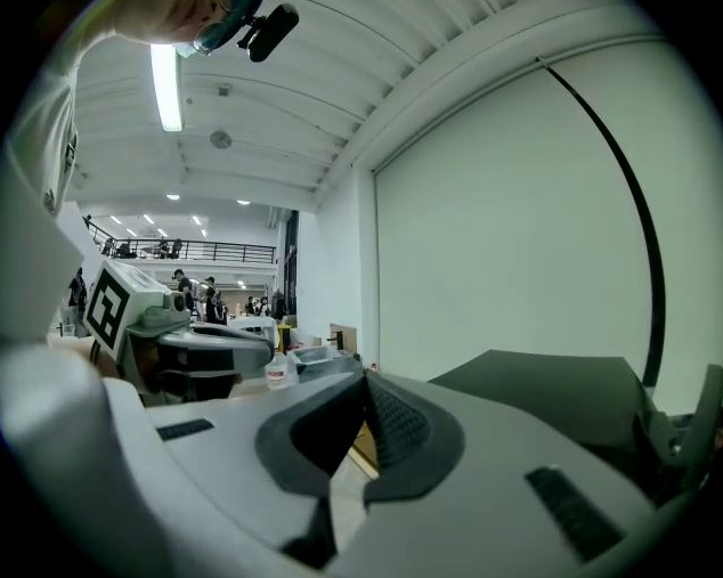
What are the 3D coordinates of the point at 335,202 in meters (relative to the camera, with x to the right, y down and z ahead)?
(-0.318, -1.066, 1.983)

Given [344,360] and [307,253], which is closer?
[344,360]

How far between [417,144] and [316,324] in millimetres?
2429

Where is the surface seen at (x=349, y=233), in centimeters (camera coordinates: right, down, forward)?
(-12.0, -55.6, 166.7)

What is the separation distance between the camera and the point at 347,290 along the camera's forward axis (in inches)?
66.18

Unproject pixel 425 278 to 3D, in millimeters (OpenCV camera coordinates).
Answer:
(451, -72, 1163)

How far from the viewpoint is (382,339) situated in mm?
1513

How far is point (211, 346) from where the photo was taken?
116 millimetres

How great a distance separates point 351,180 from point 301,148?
0.739m

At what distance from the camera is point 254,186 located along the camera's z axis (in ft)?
6.603

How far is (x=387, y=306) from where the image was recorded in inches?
58.27

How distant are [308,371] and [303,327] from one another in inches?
78.58

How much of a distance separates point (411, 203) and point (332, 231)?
1.067 meters

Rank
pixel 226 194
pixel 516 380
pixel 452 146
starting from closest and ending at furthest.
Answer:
pixel 516 380, pixel 452 146, pixel 226 194

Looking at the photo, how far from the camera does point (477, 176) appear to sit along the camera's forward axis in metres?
0.820

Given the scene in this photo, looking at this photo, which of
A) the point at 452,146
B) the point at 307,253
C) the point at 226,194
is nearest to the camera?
the point at 452,146

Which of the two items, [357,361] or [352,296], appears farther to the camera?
[352,296]

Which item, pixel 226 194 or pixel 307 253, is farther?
pixel 307 253

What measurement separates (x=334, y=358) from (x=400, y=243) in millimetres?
1074

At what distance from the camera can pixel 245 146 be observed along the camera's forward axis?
1.407 m

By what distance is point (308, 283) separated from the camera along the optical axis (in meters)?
2.794

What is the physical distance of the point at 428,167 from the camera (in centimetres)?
111.6

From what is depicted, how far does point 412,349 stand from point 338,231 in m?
1.442
